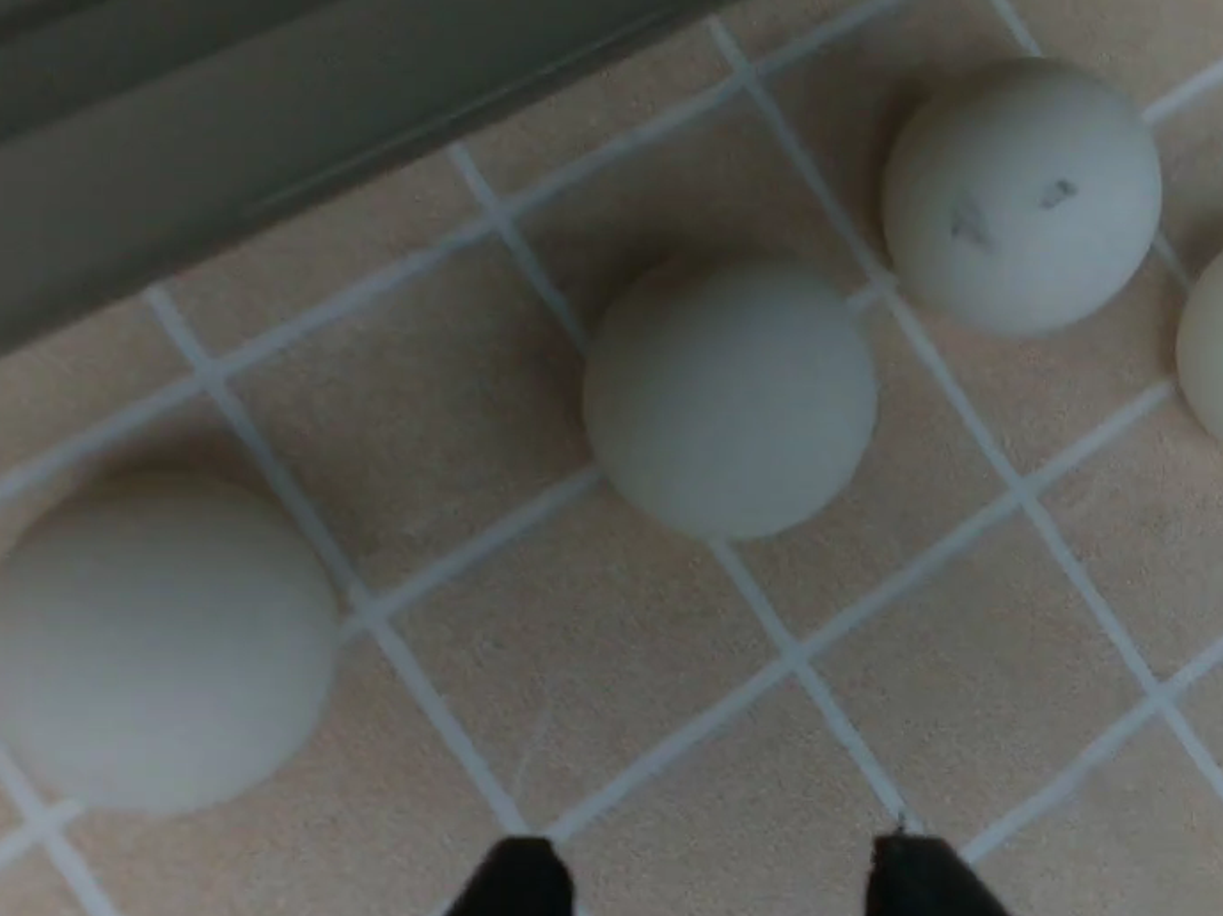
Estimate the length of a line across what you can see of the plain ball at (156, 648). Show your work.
True size ≈ 4.1 cm
Edges: (156, 474), (156, 813)
Size in pixels = 813 − 474 = 339 px
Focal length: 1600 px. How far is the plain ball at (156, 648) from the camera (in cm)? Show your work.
Distance = focal length × true size / size in pixels = 1600 × 4.1 / 339 = 19.4 cm
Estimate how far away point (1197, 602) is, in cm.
26.3
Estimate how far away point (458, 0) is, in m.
0.146
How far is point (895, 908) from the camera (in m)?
0.106
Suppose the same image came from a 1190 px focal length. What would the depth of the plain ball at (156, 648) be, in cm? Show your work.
Distance = focal length × true size / size in pixels = 1190 × 4.1 / 339 = 14.4 cm
